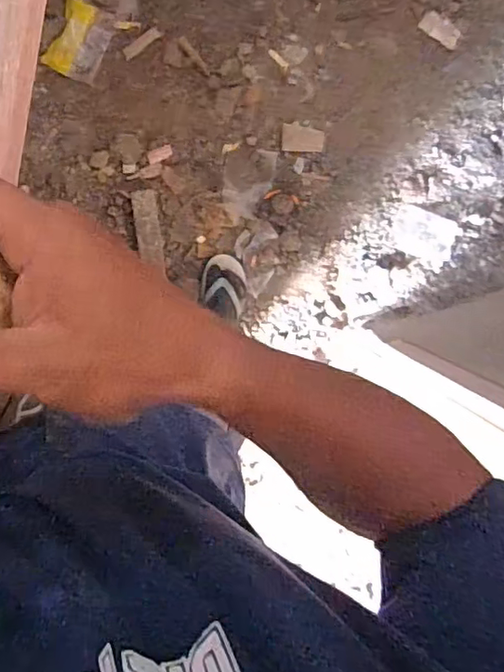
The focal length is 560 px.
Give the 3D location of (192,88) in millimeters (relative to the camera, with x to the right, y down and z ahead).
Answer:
(-131, -541, 1163)

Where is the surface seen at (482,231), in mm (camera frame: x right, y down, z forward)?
(496, -237, 1271)

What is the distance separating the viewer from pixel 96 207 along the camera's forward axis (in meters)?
1.148

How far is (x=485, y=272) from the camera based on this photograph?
4.217 ft

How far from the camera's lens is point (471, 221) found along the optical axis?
126.6 cm

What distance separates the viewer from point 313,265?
1.269 meters

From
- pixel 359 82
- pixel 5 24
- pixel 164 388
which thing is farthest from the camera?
pixel 359 82

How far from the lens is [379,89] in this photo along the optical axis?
122.0 centimetres

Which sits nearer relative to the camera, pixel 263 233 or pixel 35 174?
pixel 35 174

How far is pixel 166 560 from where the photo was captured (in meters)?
0.381

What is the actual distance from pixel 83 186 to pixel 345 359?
27.48 inches

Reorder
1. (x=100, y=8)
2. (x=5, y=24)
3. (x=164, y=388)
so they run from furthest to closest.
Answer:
(x=100, y=8) > (x=5, y=24) > (x=164, y=388)

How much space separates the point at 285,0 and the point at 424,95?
14.50 inches

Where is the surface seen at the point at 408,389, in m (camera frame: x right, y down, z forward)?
(0.456, 0.145, 1.761)

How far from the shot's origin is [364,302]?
50.53 inches

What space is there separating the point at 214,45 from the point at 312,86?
233 millimetres

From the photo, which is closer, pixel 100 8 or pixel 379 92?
pixel 100 8

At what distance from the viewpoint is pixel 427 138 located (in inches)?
49.08

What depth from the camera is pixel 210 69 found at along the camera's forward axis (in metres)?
1.154

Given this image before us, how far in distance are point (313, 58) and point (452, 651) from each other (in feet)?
3.804

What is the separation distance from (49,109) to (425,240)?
0.855m

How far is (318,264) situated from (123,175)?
471mm
